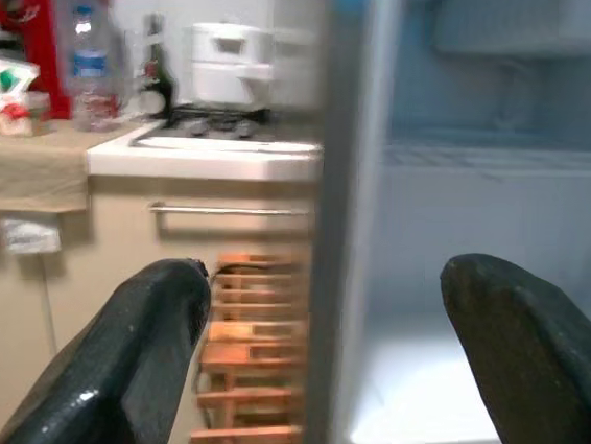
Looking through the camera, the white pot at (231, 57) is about 87.2cm away.
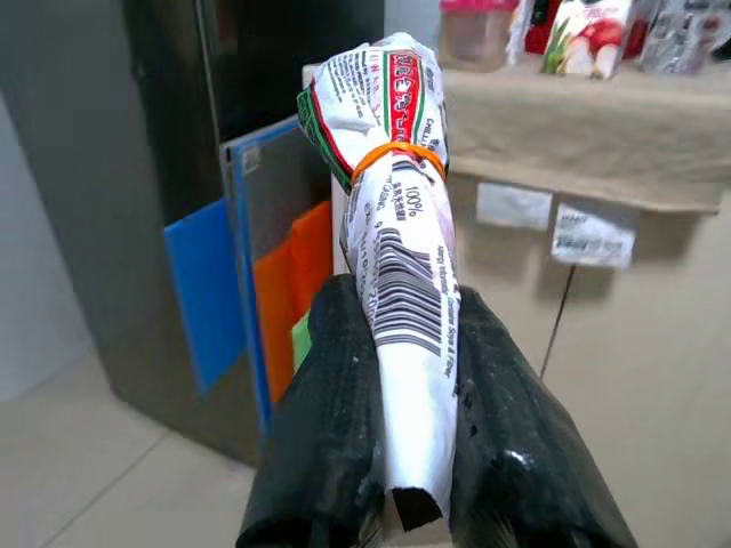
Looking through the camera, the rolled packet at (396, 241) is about 7.7cm away.
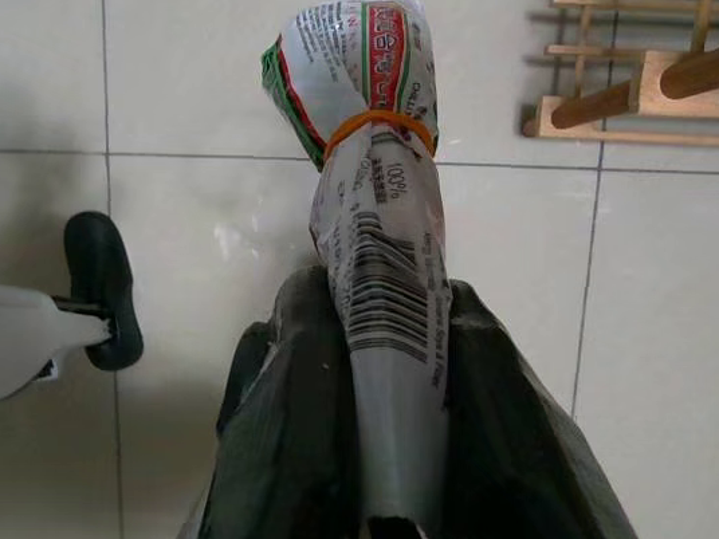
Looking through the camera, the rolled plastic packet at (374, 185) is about 8.6cm away.
